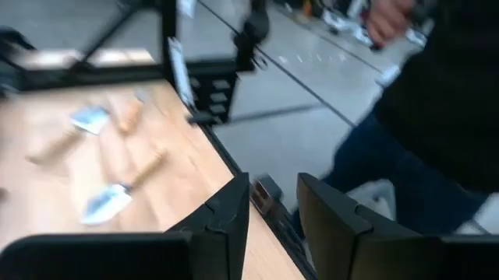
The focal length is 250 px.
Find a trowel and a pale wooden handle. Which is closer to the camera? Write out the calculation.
Trowel: at (107, 203), depth ≈ 36.5 cm
Pale wooden handle: at (153, 164), depth ≈ 42.8 cm
Depths: 36.5 < 42.8
Closer to the camera: trowel
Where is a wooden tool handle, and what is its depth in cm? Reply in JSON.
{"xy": [134, 110], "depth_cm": 51.9}
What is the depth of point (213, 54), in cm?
290.1
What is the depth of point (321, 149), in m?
2.015
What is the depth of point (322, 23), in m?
5.253
